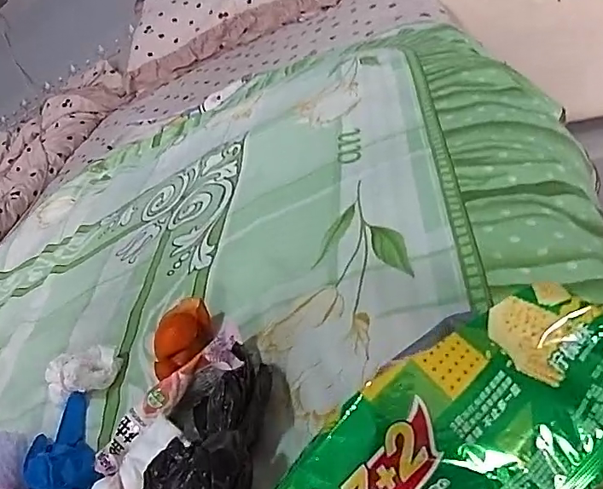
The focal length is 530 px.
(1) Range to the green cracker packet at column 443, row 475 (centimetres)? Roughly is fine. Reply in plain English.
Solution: About 15cm.
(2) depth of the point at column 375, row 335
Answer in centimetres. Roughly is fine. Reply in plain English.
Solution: It's roughly 30cm from the lens.
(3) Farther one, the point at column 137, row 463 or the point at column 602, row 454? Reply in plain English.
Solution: That would be the point at column 137, row 463.
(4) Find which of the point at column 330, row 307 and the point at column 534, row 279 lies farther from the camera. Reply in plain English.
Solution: The point at column 330, row 307 sits farther back.
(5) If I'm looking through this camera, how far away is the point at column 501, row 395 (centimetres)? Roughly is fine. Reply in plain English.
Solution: The depth is 16cm.
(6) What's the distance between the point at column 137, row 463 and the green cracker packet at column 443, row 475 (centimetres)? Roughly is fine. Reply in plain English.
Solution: Around 22cm.
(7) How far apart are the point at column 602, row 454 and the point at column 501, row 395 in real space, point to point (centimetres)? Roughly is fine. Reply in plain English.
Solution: Approximately 5cm.
